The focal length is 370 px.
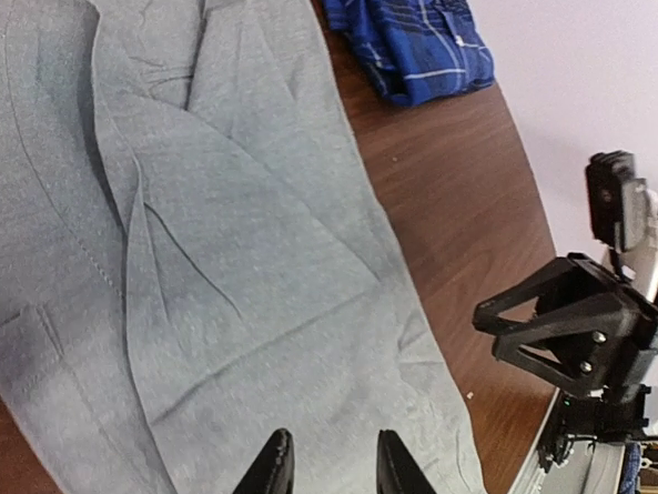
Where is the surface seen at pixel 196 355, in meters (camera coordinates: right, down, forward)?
(-0.059, 0.048, 0.155)

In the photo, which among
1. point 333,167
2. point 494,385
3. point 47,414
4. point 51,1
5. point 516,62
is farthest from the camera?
point 516,62

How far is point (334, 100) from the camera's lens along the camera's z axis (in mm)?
235

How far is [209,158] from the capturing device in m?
0.171

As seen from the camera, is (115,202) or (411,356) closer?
(115,202)

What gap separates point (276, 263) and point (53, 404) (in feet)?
0.410

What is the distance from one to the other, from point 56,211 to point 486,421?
387mm

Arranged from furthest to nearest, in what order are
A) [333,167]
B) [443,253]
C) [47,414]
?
1. [443,253]
2. [333,167]
3. [47,414]

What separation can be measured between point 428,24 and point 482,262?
249 millimetres

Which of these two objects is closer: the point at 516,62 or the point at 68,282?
the point at 68,282

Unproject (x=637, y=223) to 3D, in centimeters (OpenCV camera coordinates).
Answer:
(16.8, -1.4, 15.6)

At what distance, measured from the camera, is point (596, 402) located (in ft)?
1.401

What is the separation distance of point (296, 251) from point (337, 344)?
5.8cm

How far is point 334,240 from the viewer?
0.211m

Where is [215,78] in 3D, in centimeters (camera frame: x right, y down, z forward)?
(-6.1, -9.1, 18.1)

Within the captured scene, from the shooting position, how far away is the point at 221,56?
0.596ft

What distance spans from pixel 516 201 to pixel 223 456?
45.3 cm

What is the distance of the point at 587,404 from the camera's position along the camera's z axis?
1.419ft

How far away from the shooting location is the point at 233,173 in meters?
0.179

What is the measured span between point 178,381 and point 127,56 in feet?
0.527

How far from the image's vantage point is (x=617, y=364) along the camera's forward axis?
0.164 meters

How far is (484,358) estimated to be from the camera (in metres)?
0.335

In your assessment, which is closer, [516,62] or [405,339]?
[405,339]
